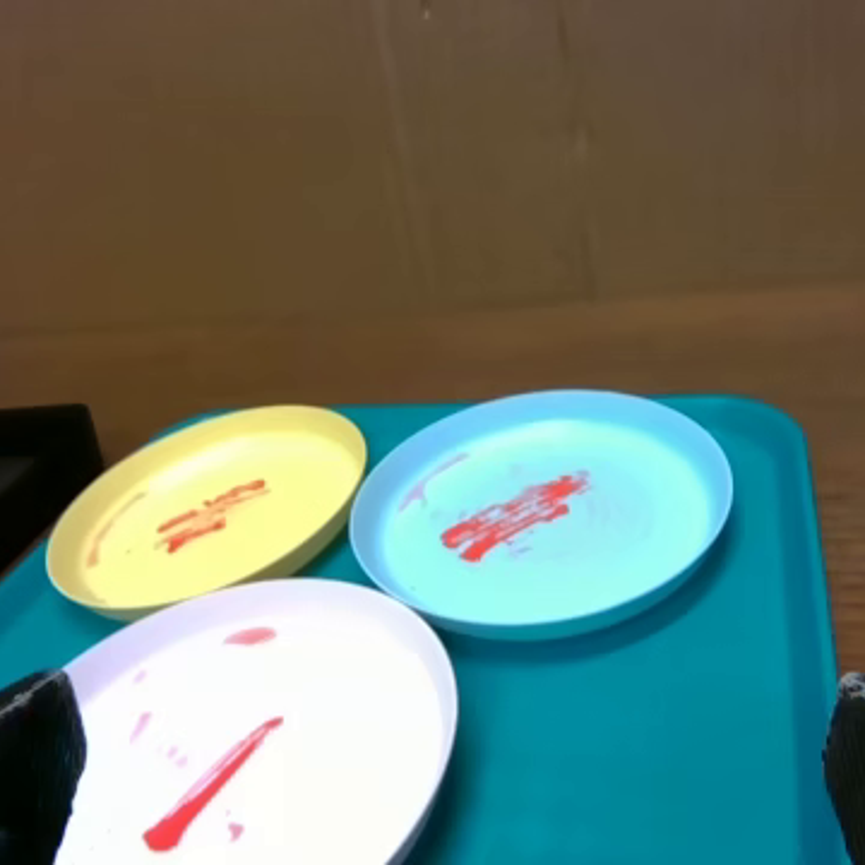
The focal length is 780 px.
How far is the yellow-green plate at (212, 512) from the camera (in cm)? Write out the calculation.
Real size ≈ 18.3 cm
Opposite edges: (49, 554), (363, 464)
Apparent size = √((363 - 49)² + (554 - 464)²) = 327 px
Depth = focal length · real size / apparent size = 780 · 18.3 / 327 = 43.7 cm
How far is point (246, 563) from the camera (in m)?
0.413
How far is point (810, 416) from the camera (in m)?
0.428
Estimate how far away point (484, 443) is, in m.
0.457
